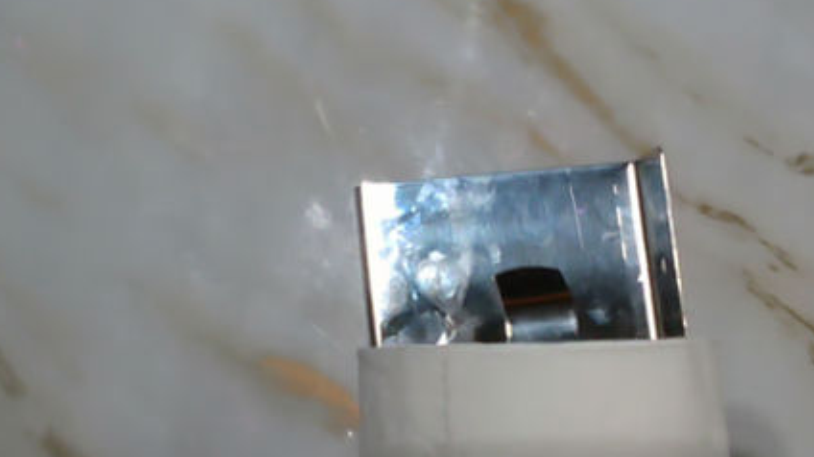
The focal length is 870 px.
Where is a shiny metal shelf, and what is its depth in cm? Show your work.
Pixel: (515, 244)
Opposite edges: (364, 274), (673, 245)
Span in the image = √((673 − 364)² + (274 − 245)²) = 310 px
Physical span ≈ 10.5 cm
Depth = focal length × physical span ÷ span in the image = 870 × 10.5 ÷ 310 = 29.5 cm
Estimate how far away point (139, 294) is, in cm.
29.3
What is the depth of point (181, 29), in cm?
30.0
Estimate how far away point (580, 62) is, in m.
0.30
